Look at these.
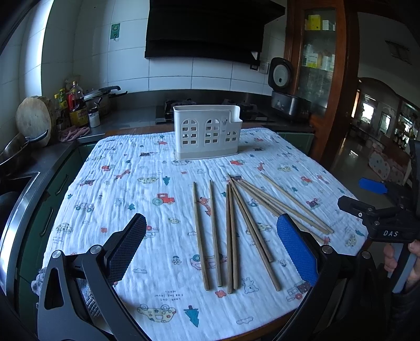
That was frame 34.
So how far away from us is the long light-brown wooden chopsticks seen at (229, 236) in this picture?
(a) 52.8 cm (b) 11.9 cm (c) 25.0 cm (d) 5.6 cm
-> (c) 25.0 cm
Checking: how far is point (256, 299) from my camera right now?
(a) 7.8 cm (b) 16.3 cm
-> (b) 16.3 cm
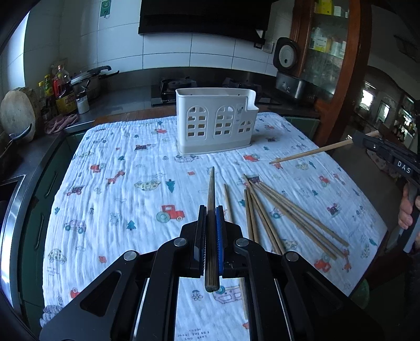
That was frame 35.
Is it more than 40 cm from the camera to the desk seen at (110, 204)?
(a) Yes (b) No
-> (b) No
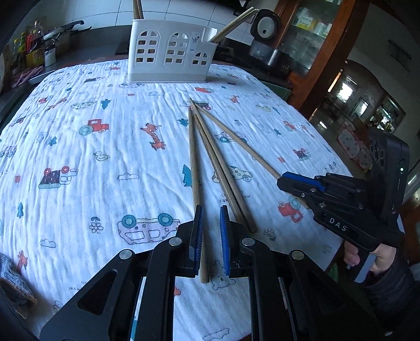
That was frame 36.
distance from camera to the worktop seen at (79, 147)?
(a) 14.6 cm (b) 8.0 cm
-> (a) 14.6 cm
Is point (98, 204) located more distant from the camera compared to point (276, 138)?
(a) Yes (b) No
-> (b) No
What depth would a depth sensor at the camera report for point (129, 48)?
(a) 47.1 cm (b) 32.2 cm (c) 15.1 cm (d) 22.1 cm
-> (d) 22.1 cm
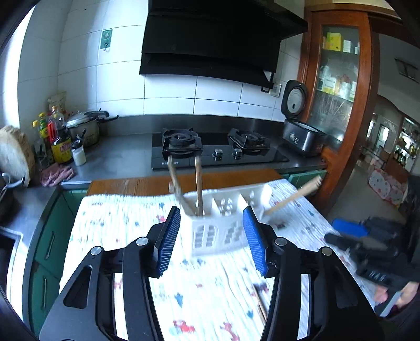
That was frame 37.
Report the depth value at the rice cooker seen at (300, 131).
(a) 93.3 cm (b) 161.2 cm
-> (a) 93.3 cm
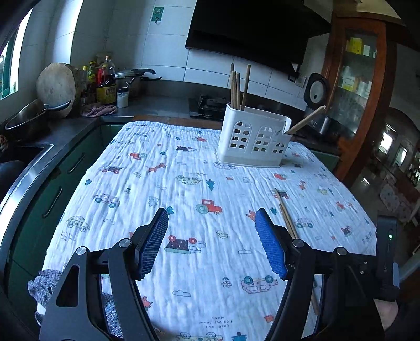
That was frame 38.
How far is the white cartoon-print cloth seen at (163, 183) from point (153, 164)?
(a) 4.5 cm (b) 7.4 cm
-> (b) 7.4 cm
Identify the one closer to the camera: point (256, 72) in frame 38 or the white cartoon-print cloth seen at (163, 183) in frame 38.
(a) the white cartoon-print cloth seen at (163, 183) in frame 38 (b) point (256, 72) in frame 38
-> (a) the white cartoon-print cloth seen at (163, 183) in frame 38
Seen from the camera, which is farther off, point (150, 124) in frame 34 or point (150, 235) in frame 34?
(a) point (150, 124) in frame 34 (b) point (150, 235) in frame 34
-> (a) point (150, 124) in frame 34
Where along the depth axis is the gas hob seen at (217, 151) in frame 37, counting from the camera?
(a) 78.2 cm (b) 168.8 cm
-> (a) 78.2 cm
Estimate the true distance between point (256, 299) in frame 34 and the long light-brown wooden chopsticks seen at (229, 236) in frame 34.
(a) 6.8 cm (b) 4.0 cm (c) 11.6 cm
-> (c) 11.6 cm
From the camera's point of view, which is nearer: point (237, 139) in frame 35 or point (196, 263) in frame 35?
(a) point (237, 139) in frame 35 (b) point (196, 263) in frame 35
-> (b) point (196, 263) in frame 35
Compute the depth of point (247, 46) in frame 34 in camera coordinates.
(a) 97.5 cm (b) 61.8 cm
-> (a) 97.5 cm
